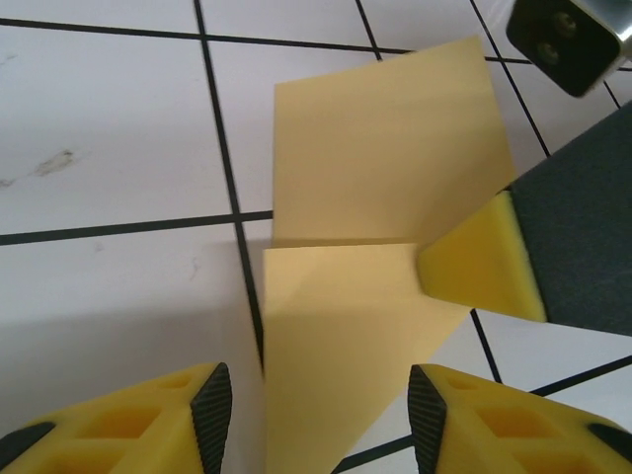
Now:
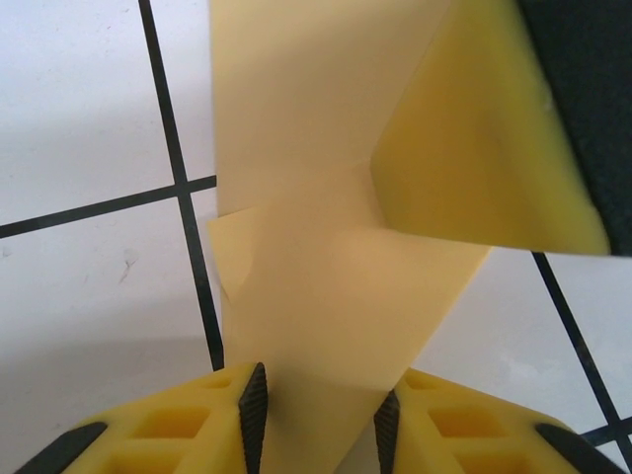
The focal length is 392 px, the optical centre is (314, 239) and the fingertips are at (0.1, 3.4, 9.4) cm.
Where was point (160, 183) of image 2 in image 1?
[220, 211]
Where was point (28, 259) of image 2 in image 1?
[116, 254]
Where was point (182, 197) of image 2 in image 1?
[237, 224]
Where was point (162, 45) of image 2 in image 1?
[223, 111]
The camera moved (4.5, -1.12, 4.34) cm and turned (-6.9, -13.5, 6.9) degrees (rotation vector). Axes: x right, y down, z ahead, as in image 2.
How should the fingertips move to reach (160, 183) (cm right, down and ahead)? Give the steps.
In image 1: (220, 211)
Lens distortion: small
Corrected for the turn = (220, 211) rotated by (6.9, 13.5, -6.9) degrees = (308, 170)
Shift in x = 308 - 160 = 148 px
Pixels from centre = 308 - 314 = -6 px
Depth = (focal length * move right - pixels from centre * move ahead) / shift = (392 * 4.5 - (-6) * 4.34) / 148 = (1764 - (-26.04)) / 148 = 1790.04 / 148 = 12.1 cm
Right of the camera = (x - centre x) * depth / focal length = (160 - 314) * 12.1 / 392 = -4.8 cm
Down from the camera = (y - centre y) * depth / focal length = (183 - 239) * 12.1 / 392 = -1.7 cm
Offset = (right, down, depth) - fingertips = (-4.8, -1.7, 12.1) - (0.1, 3.4, 9.4) = (-4.9, -5.1, 2.7) cm
Would the fingertips close on that exact spot? no
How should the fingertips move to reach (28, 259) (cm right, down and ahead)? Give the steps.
In image 1: (116, 254)
Lens distortion: small
Corrected for the turn = (116, 254) rotated by (6.9, 13.5, -6.9) degrees = (221, 224)
Shift in x = 221 - 28 = 193 px
Pixels from centre = 221 - 314 = -93 px
Depth = (focal length * move right - pixels from centre * move ahead) / shift = (392 * 4.5 - (-93) * 4.34) / 193 = (1764 - (-403.62)) / 193 = 2167.62 / 193 = 11.2 cm
Right of the camera = (x - centre x) * depth / focal length = (28 - 314) * 11.2 / 392 = -8.2 cm
Down from the camera = (y - centre y) * depth / focal length = (259 - 239) * 11.2 / 392 = 0.6 cm
Offset = (right, down, depth) - fingertips = (-8.2, 0.6, 11.2) - (0.1, 3.4, 9.4) = (-8.3, -2.8, 1.8) cm
Would the fingertips close on that exact spot? no
